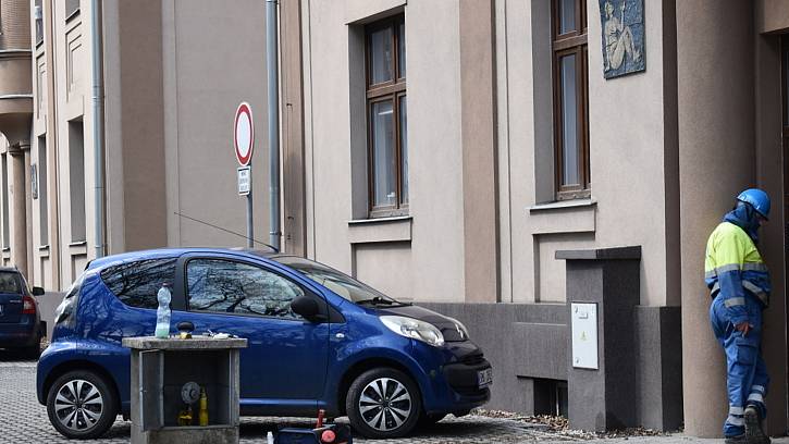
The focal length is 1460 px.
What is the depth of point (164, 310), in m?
10.36
